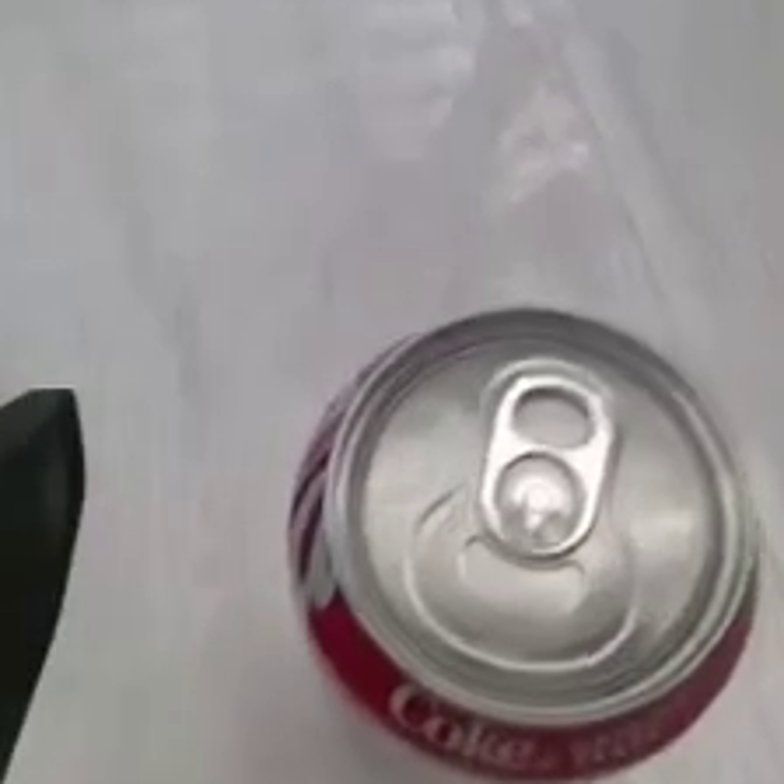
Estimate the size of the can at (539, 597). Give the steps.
Actual size: about 6.1 cm
Edges: (449, 328), (599, 776)
Apparent size = sqrt((599 - 449)^2 + (776 - 328)^2) = 472 px
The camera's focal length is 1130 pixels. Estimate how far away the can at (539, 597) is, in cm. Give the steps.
Distance = focal length * actual size / apparent size = 1130 * 6.1 / 472 = 14.6 cm
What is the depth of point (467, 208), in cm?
31.6
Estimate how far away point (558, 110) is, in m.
0.329
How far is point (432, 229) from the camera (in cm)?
31.4
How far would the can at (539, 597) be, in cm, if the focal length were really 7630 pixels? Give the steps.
Distance = focal length * actual size / apparent size = 7630 * 6.1 / 472 = 98.6 cm
